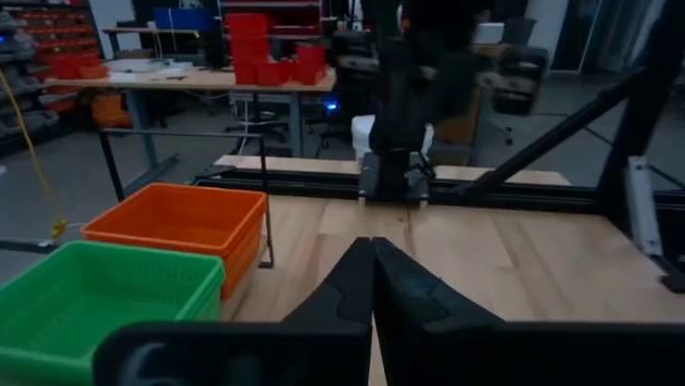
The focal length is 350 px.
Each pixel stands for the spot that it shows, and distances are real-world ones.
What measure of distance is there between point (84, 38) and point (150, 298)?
5.048m

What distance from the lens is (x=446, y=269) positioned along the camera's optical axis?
47.1 cm

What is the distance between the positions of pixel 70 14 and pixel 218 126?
79.31 inches

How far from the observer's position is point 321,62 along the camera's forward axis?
2.181 m

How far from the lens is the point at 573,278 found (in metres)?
0.452

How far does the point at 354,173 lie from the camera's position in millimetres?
703

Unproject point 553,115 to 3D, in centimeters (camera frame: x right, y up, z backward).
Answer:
(260.5, 95.4, -431.3)

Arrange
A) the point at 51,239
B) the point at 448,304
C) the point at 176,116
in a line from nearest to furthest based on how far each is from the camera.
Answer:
the point at 448,304 < the point at 51,239 < the point at 176,116

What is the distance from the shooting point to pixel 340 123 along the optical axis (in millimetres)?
3646

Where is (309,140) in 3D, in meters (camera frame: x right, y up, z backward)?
(-0.324, 0.521, -3.528)

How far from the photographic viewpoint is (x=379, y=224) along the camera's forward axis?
0.571 meters

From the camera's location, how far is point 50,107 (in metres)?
3.636

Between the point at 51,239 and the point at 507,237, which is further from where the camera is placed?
the point at 51,239

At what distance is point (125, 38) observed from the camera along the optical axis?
4296 millimetres

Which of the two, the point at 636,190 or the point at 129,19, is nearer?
the point at 636,190

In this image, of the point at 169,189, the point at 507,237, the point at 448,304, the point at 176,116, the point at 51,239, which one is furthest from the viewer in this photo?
the point at 176,116

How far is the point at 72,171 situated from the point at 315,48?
7.707ft

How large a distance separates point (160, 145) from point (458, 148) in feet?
9.369

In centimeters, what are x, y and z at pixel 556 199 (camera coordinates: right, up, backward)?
(38.1, -1.2, -62.0)

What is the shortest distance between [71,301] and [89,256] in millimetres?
45

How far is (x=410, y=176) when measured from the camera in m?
0.633

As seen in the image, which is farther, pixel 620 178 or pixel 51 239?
pixel 51 239

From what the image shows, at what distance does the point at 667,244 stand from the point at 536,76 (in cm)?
52.7
